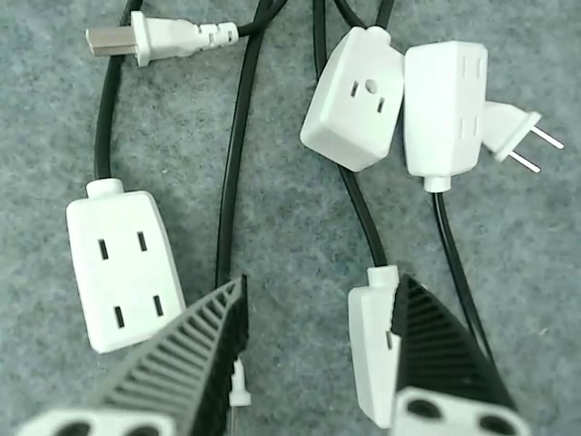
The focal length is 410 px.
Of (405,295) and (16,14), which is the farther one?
(16,14)

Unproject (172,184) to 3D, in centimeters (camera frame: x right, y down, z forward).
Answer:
(-4.6, -1.3, 16.2)

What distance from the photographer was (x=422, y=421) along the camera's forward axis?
7.0 centimetres

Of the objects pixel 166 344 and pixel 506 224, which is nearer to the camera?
pixel 166 344

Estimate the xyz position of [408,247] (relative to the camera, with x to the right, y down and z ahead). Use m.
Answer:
(0.052, 0.013, 0.178)

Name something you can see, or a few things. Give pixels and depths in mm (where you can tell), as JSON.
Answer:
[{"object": "white two-socket outlet", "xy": [123, 273], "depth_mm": 131}, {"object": "black cord", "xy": [233, 173]}, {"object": "loose two-prong plug", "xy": [517, 136], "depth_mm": 177}]

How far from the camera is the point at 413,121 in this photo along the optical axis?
0.528 feet

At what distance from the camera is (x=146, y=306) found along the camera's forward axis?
13.1cm

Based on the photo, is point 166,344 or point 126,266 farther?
point 126,266

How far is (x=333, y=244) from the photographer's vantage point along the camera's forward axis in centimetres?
17.2

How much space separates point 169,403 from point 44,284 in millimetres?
100

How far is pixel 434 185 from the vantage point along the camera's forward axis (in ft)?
0.560

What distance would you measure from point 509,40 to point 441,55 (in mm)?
72

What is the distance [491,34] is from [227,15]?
12.6 centimetres

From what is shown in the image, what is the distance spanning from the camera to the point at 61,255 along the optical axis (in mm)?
152

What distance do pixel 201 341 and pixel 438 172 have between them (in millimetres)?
114

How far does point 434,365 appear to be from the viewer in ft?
0.270

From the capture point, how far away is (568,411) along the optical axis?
0.183 m
